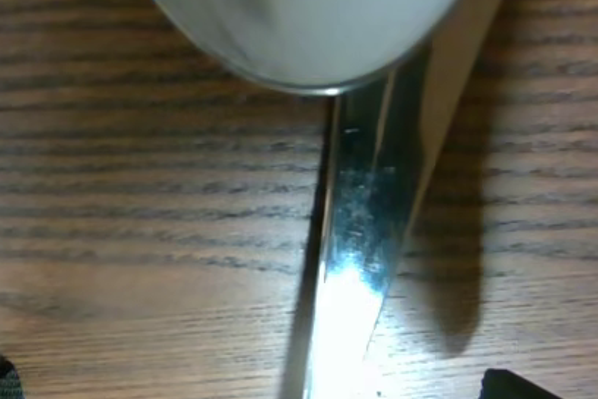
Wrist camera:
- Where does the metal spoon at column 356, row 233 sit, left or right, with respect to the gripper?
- The answer is right.
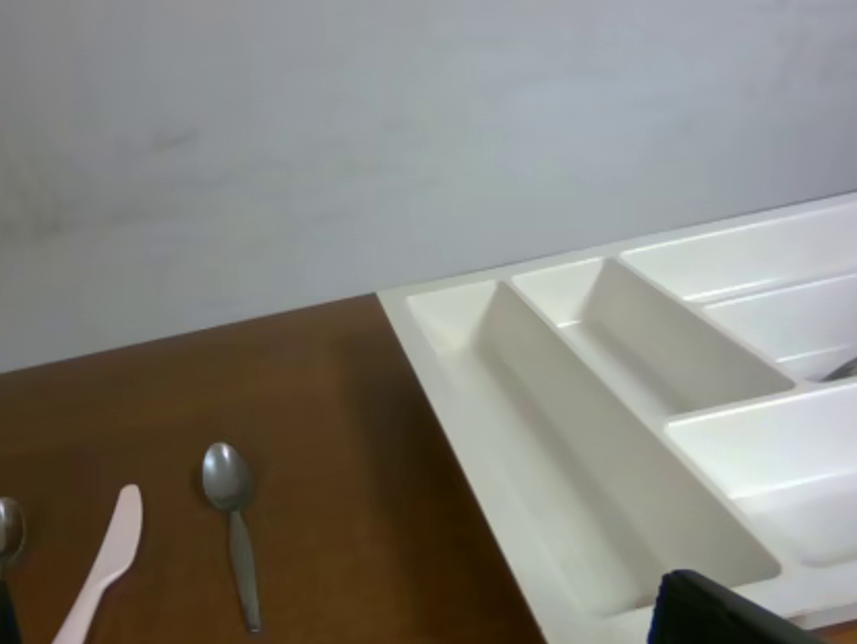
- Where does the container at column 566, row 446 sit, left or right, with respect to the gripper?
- The answer is right.
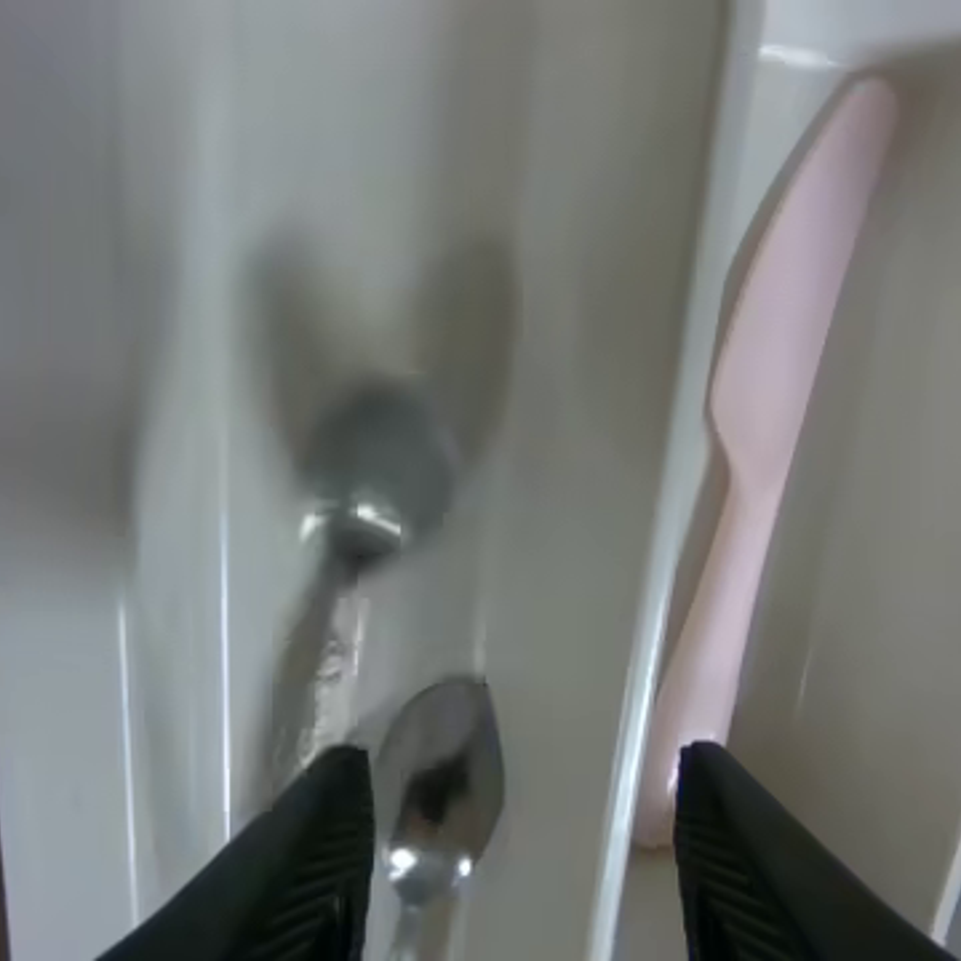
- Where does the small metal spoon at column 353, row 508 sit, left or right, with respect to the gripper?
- The answer is left.
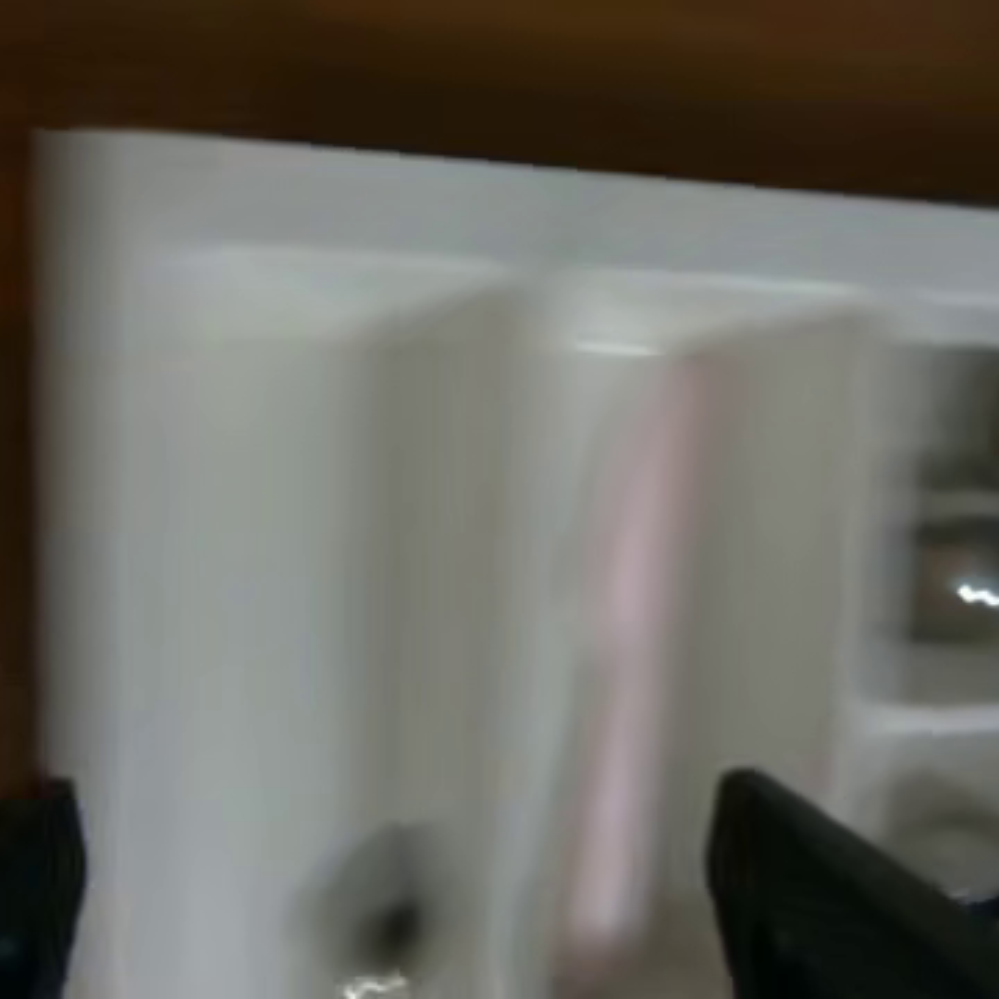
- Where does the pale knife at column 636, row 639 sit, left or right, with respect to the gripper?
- The answer is right.
